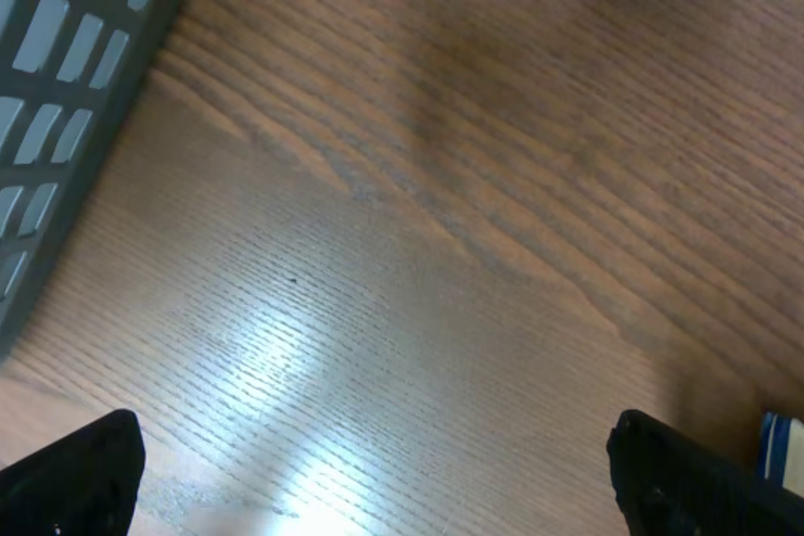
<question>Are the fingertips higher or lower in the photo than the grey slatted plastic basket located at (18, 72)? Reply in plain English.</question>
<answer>In the photo, the fingertips appear lower than the grey slatted plastic basket located at (18, 72).</answer>
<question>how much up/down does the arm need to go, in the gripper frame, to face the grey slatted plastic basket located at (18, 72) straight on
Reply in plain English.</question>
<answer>6.1 centimeters up relative to the gripper axis.</answer>
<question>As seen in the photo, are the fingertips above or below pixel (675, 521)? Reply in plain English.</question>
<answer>The fingertips appear above pixel (675, 521) in the photo.</answer>
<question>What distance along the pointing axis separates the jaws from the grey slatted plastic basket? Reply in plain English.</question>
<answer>About 9.5 centimeters, forward only.</answer>
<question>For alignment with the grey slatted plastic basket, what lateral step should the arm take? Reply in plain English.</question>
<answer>Maybe 11.3 centimeters left.</answer>
